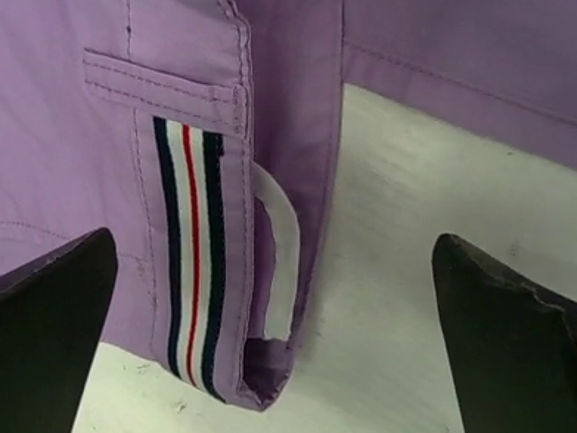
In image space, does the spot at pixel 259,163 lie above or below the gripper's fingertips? above
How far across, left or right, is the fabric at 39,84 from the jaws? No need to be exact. left: 8 cm
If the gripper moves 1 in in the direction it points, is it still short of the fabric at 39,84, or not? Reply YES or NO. YES
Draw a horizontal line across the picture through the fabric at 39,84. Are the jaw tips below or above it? below
